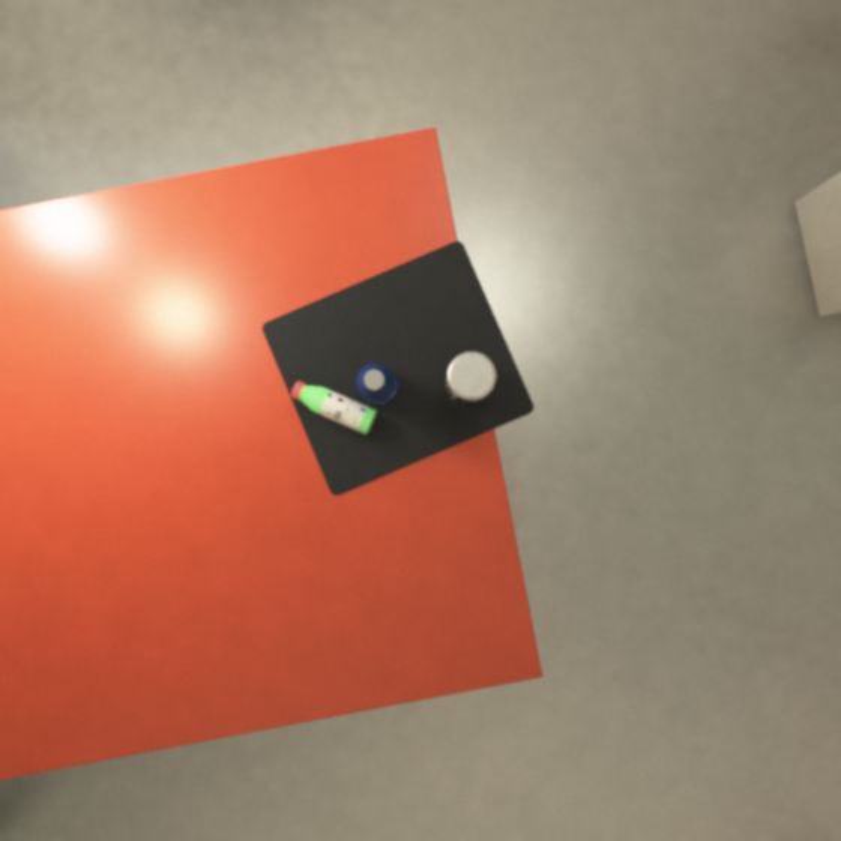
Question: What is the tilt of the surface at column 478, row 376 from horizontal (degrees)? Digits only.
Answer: 0

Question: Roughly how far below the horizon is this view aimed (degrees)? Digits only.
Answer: 88

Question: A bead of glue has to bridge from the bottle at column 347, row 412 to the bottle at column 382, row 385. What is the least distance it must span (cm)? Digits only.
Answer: 0.9

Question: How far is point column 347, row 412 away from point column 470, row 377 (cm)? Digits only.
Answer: 21.1

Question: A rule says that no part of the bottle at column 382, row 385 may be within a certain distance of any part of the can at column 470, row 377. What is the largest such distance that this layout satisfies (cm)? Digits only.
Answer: 8.1

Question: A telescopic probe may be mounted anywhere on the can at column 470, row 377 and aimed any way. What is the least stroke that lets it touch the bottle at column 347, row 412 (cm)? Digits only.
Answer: 12.1

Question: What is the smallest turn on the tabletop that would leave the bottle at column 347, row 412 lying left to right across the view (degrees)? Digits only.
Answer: 24

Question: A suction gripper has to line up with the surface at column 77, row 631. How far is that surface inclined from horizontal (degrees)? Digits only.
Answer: 0

